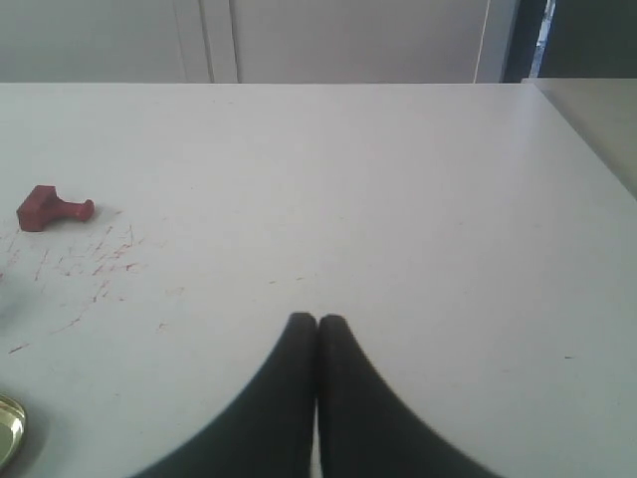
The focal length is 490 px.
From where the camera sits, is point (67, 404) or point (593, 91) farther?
point (593, 91)

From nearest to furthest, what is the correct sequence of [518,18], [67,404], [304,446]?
1. [304,446]
2. [67,404]
3. [518,18]

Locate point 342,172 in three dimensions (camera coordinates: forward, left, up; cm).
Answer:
(49.7, -2.6, 4.5)

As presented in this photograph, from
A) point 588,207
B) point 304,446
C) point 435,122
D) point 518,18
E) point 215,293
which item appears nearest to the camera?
point 304,446

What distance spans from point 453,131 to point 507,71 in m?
0.379

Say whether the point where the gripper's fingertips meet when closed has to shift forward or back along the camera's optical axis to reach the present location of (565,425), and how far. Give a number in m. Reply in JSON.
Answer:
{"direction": "forward", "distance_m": 0.150}

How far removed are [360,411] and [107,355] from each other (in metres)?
0.295

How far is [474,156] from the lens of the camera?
0.511 metres

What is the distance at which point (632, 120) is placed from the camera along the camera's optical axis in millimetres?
578

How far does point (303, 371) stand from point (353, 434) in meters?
0.021

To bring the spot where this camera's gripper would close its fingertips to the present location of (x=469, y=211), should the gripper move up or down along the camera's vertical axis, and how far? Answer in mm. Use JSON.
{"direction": "up", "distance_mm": 38}

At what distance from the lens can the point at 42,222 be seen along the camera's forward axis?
17.07 inches

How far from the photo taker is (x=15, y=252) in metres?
0.410

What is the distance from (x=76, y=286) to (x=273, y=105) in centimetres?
35.4

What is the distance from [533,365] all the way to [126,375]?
9.88 inches

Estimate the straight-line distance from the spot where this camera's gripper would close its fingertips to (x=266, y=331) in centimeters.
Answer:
22.0

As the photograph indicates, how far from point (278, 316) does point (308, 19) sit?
624mm

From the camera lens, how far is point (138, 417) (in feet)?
0.934

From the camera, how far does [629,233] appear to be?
0.401 m

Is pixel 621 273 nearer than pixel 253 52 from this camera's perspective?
Yes

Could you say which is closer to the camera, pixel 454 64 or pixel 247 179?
pixel 247 179

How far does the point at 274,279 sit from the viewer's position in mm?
373

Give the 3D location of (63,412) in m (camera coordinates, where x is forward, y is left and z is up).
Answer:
(0.289, 0.148, -0.114)

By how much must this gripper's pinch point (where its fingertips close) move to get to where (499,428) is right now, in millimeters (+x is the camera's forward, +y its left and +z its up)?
(150, -98, -82)

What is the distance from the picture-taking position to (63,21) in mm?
828

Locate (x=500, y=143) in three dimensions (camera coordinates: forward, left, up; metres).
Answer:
(0.533, -0.198, 0.079)

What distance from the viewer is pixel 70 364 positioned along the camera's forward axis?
0.317 meters
